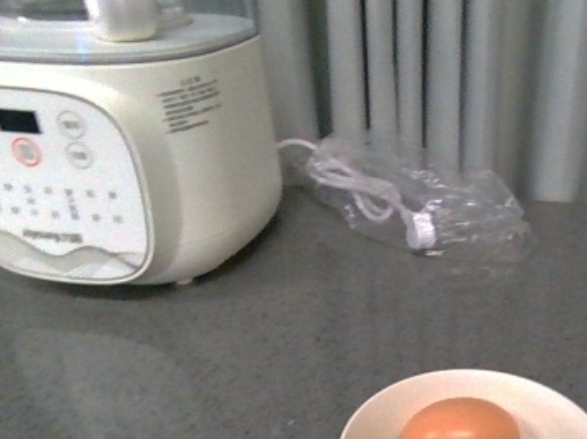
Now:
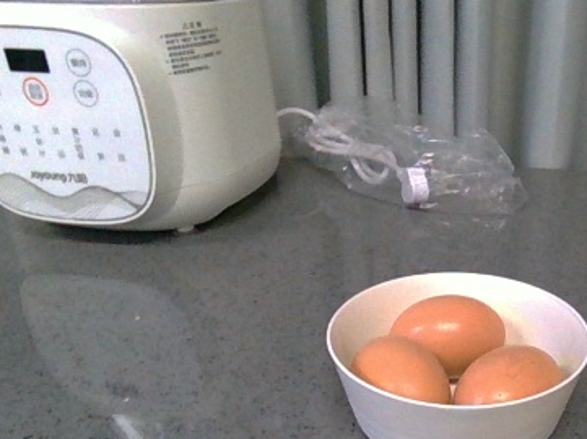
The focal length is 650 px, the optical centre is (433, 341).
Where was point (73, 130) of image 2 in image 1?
[67, 191]
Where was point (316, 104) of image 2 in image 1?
[317, 129]
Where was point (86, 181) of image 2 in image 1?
[81, 241]
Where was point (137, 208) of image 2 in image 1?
[134, 269]
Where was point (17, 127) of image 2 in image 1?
[7, 186]
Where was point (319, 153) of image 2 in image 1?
[321, 186]
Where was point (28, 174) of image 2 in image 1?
[20, 233]
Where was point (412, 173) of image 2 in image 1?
[418, 219]
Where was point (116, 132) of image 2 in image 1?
[111, 194]
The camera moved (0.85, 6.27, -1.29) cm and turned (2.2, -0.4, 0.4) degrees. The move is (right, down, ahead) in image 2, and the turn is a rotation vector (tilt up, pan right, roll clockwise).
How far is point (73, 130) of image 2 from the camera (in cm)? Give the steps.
Match in image 1: (67, 191)
Lens distortion: small
Without the rotation = (67, 191) rotated by (-2.2, 0.4, -0.4) degrees = (75, 220)
Parallax in y = 220 - 130 = 90 px
Pixels from centre = 220 - 341 = -121 px
Depth = (focal length · move down - pixels from centre · move ahead) / parallax = (650 · 6.27 - (-121) · (-1.29)) / 90 = (4075.5 - 156.09) / 90 = 3919.41 / 90 = 43.5 cm
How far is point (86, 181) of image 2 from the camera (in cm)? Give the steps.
Match in image 1: (81, 241)
Lens distortion: small
Without the rotation = (81, 241) rotated by (-2.2, 0.4, -0.4) degrees = (88, 269)
Parallax in y = 269 - 181 = 88 px
Pixels from centre = 269 - 341 = -72 px
Depth = (focal length · move down - pixels from centre · move ahead) / parallax = (650 · 6.27 - (-72) · (-1.29)) / 88 = (4075.5 - 92.88) / 88 = 3982.62 / 88 = 45.3 cm
